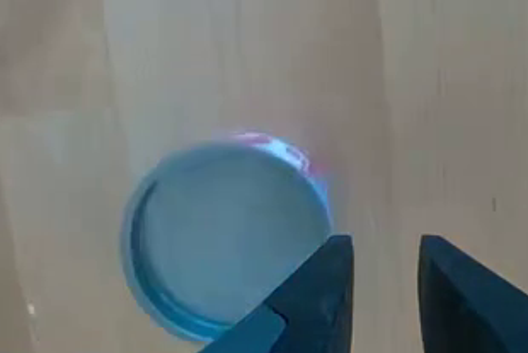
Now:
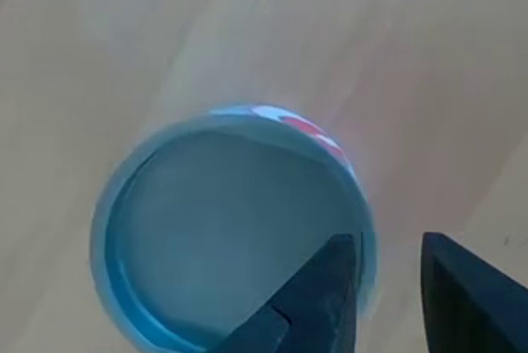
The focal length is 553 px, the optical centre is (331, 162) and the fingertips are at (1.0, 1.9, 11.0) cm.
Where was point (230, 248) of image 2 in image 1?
[239, 250]
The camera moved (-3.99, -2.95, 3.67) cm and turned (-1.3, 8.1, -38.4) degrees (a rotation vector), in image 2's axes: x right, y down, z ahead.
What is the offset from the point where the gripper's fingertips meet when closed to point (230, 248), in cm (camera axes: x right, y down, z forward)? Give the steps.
In image 1: (239, 250)
Lens distortion: small
Without the rotation = (239, 250) rotated by (1.3, -8.1, 38.4) degrees = (130, 136)
Parallax in y = 136 − 248 = -112 px
Pixels from centre = 136 − 162 = -26 px
Depth = (focal length × move down − pixels from centre × move ahead) ÷ parallax = (553 × (-2.95) − (-26) × 3.67) ÷ (-112) = (-1631.35 − (-95.42)) ÷ (-112) = -1535.93 ÷ (-112) = 13.7 cm
Right of the camera = (x − centre x) × depth ÷ focal length = (230 − 331) × 13.7 ÷ 553 = -2.5 cm
Down from the camera = (y − centre y) × depth ÷ focal length = (248 − 162) × 13.7 ÷ 553 = 2.1 cm
From the fingertips = (right, down, depth) − fingertips = (-2.5, 2.1, 13.7) − (1.0, 1.9, 11.0) = (-3.5, 0.2, 2.7) cm
Would closing now pinch that exact spot? no
